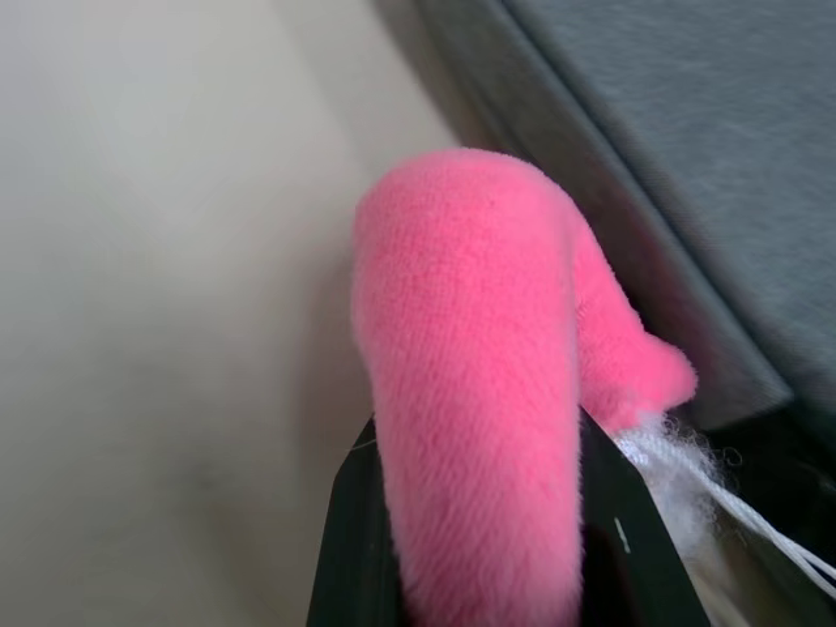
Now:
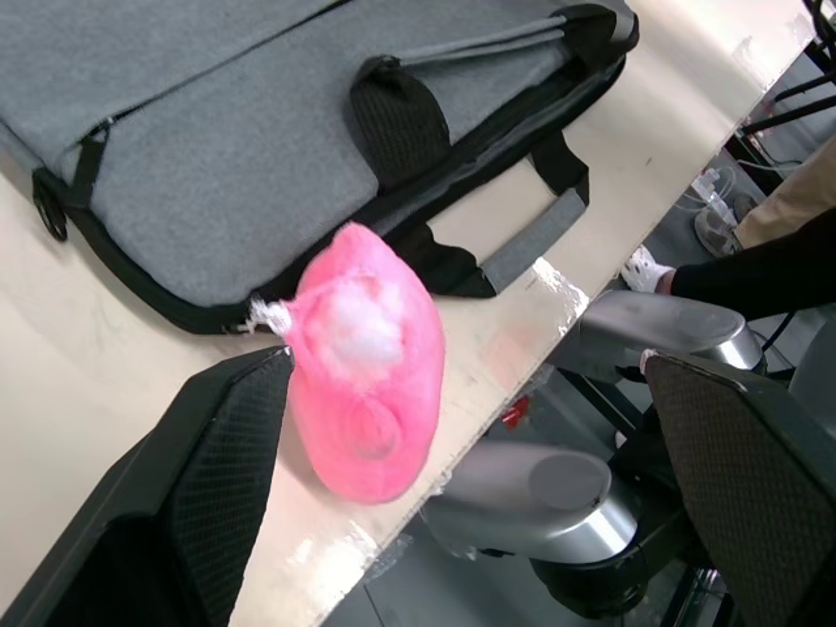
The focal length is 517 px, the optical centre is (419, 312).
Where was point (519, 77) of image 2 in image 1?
out of view
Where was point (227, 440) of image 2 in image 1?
on the gripper
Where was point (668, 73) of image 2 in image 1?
out of view
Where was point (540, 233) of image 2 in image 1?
out of view
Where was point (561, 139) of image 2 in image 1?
out of view
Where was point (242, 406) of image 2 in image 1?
on the gripper
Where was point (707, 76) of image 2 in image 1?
out of view
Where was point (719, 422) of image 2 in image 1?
on the gripper
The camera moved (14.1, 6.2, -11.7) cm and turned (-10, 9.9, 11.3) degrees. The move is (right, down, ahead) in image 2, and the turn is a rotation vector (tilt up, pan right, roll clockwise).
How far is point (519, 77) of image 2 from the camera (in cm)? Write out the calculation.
Match in image 1: out of view, so can't triangulate
Depth ≈ 28.9 cm
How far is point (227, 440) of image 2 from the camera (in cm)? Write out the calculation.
Match in image 1: it moves with the camera, so can't triangulate
Depth ≈ 7.2 cm
